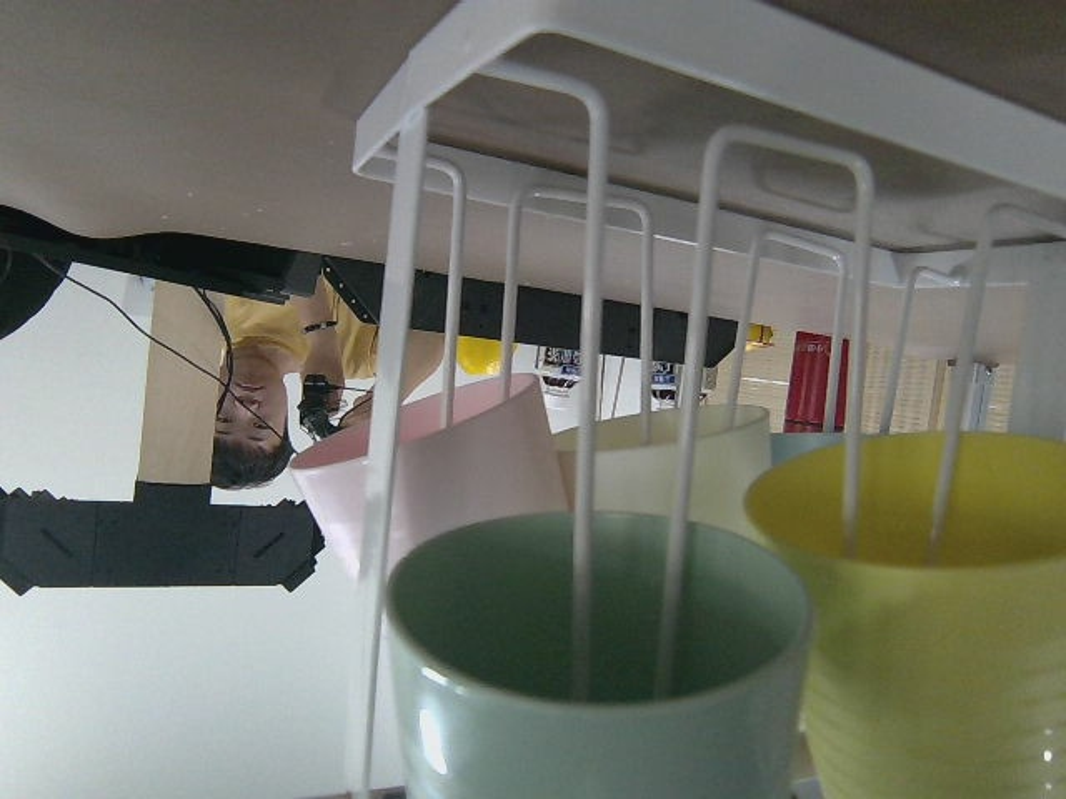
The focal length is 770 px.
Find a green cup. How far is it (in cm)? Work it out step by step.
Location: (493, 728)
Edge pixels: (392, 655), (805, 655)
Apparent size = 805 − 392 = 413 px
Real size ≈ 6.2 cm
Depth = focal length × real size ÷ apparent size = 770 × 6.2 ÷ 413 = 11.6 cm
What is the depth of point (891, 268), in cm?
30.9
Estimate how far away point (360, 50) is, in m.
0.163
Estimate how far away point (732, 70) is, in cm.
11.9
